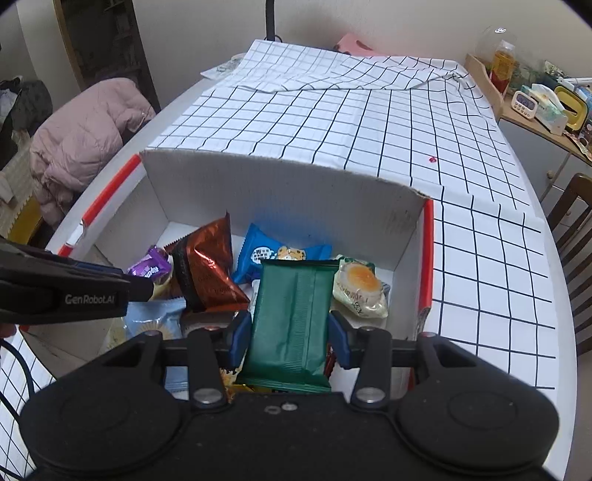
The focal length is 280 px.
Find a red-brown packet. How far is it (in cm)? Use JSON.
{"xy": [202, 256], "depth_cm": 22.3}
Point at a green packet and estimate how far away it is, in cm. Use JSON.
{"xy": [286, 353], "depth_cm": 13.1}
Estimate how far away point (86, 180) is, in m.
0.718
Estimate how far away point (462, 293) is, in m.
0.253
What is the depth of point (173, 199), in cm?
28.3
